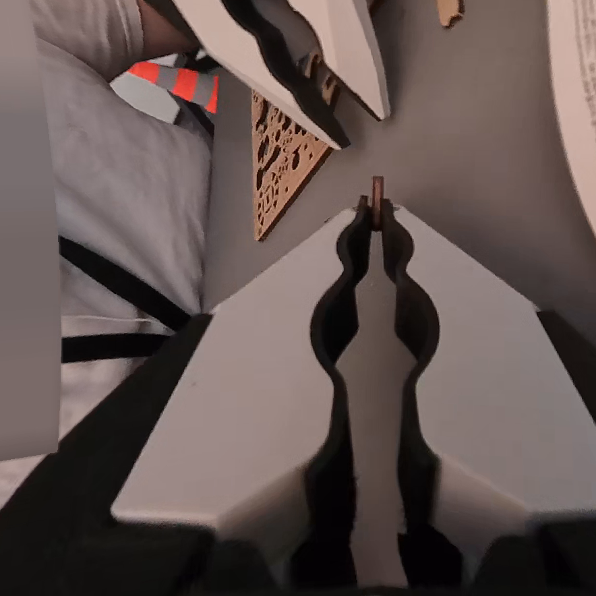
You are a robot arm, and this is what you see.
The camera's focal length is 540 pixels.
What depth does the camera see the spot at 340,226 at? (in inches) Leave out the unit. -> 4.7
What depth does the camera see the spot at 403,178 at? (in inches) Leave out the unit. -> 7.4
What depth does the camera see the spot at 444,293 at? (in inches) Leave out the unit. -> 3.8
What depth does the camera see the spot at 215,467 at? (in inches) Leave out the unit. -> 2.9
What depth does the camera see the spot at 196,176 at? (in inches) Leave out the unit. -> 17.5
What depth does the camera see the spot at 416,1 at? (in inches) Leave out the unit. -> 7.7
